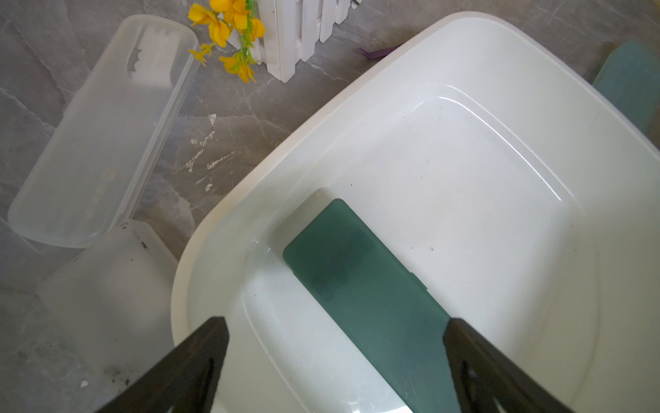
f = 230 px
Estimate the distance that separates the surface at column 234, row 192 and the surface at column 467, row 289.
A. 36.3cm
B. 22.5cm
B. 22.5cm
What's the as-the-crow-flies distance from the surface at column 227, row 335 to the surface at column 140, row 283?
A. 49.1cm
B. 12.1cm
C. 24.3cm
B. 12.1cm
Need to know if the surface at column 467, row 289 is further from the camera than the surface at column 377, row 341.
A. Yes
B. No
A. Yes
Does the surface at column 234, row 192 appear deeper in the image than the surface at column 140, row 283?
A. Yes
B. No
B. No
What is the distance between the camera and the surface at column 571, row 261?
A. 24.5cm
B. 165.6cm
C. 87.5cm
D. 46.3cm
A. 24.5cm
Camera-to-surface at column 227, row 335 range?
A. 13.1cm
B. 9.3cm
B. 9.3cm
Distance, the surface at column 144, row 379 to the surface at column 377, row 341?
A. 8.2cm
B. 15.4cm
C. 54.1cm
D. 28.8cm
B. 15.4cm
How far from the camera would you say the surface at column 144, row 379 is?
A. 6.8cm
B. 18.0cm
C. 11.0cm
A. 6.8cm
